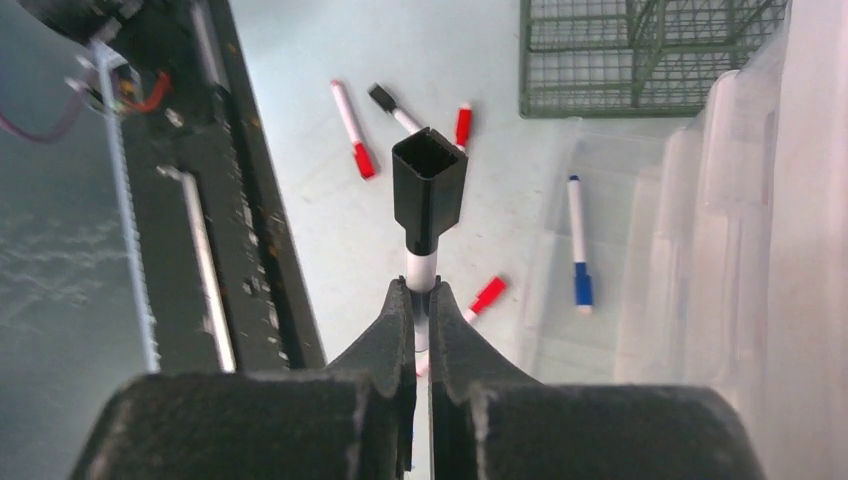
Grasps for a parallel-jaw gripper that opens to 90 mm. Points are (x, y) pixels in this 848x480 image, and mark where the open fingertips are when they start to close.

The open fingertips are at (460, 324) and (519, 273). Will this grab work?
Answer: Yes

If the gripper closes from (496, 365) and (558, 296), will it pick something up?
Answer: No

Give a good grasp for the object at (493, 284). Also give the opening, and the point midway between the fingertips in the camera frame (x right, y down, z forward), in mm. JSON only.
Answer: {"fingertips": [[471, 281], [504, 311]], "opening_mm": 36, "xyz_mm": [49, 46, 353]}

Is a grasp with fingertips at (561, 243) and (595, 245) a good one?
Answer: Yes

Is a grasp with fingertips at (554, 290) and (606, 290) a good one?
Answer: Yes

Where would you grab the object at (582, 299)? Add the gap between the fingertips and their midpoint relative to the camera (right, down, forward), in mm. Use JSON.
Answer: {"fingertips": [[559, 244], [597, 243]], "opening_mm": 30, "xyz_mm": [121, 3, 348]}

